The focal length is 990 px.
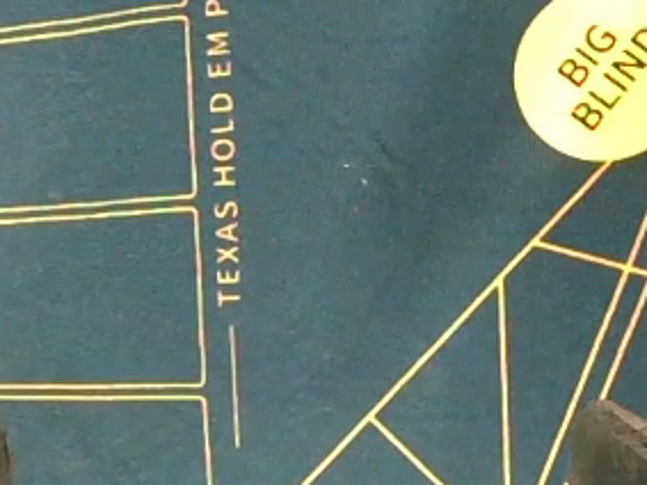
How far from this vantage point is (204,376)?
0.328 metres

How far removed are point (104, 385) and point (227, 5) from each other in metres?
0.134

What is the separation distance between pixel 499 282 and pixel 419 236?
1.11 inches

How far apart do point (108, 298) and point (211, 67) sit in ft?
0.281

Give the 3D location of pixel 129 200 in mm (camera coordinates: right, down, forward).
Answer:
(-66, -14, 335)

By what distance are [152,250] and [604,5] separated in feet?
0.528

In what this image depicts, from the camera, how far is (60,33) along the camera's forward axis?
0.342 metres

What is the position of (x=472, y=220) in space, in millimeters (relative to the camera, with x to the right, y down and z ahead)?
(45, -6, 303)

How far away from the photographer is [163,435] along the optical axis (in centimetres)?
33.3

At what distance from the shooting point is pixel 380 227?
31.1 centimetres

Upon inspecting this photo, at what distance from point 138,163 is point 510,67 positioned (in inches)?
4.95

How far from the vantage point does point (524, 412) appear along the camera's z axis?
29.9cm

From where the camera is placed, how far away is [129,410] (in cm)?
33.6

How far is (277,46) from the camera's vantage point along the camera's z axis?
320mm

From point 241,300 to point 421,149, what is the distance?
0.076 m

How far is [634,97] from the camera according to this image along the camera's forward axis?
284 mm

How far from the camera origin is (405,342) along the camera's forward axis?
1.014 ft

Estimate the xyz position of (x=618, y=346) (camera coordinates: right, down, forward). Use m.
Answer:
(0.086, 0.031, 0.292)
